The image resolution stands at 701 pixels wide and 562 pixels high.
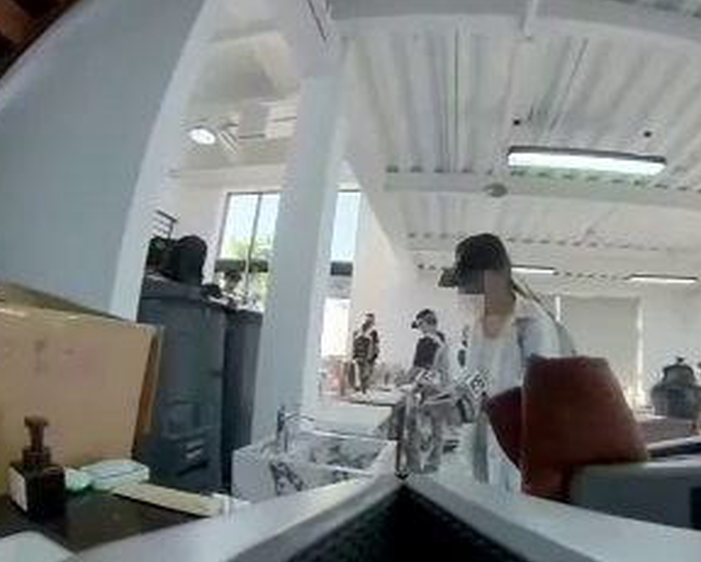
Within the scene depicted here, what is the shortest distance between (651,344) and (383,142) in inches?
140.36

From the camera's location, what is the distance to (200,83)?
115.90 inches

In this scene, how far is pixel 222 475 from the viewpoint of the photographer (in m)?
1.523

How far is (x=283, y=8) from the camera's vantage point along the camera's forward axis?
156.9 centimetres

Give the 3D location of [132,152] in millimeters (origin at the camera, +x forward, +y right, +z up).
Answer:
(1040, -672, 396)

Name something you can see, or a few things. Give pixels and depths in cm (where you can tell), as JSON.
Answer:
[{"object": "soap dispenser", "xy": [35, 470]}, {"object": "cloth", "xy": [563, 414], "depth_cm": 15.2}]

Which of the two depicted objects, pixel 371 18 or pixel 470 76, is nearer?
pixel 371 18

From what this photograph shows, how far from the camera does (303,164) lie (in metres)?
1.910

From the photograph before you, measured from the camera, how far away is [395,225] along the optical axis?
4176mm

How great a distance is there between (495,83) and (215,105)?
246.4 cm

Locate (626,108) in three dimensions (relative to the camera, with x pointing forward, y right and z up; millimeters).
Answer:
(2076, 1937, 1286)

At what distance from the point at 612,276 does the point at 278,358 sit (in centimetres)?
380.1

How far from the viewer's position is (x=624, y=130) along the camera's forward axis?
229.0 cm

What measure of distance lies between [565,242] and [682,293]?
59.85 inches

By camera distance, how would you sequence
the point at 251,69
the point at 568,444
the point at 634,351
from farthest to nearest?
1. the point at 634,351
2. the point at 251,69
3. the point at 568,444

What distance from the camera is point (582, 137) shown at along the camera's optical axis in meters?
2.525

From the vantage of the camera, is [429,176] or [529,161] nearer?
[529,161]

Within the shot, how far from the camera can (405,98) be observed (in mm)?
2599
